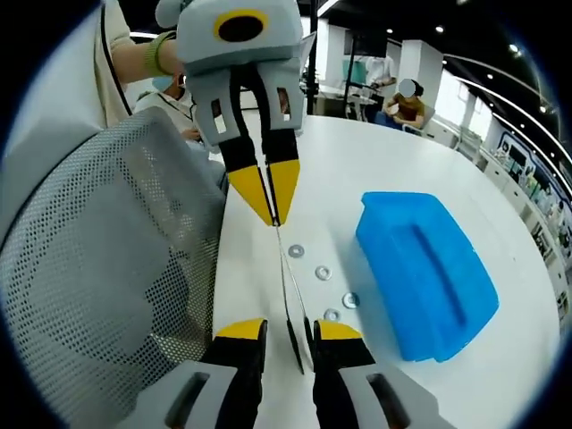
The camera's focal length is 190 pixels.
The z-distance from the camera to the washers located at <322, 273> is 0.17 m.
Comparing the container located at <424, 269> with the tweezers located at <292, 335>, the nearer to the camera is the tweezers.
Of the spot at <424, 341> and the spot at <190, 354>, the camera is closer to the spot at <424, 341>.
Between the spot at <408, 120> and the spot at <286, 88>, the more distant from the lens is the spot at <408, 120>.
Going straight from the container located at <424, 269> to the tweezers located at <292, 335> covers 0.16 m.
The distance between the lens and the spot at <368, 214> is 0.17 m.
